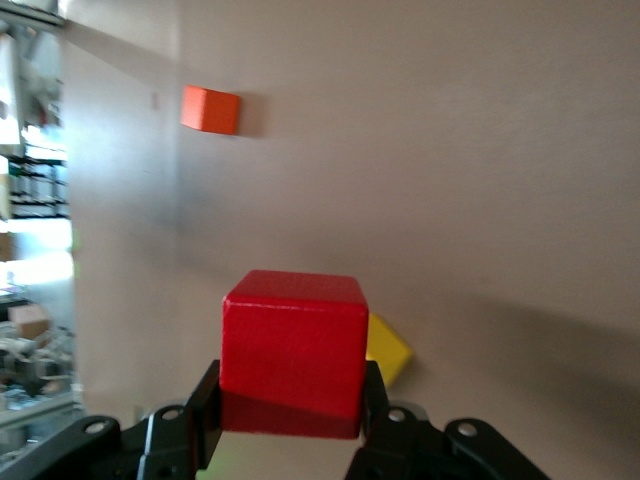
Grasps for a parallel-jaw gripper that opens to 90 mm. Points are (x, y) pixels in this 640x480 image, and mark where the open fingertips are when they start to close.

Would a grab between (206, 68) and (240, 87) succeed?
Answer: No

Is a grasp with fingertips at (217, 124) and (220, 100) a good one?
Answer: No

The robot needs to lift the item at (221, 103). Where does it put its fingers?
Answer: [[213, 142], [219, 79]]

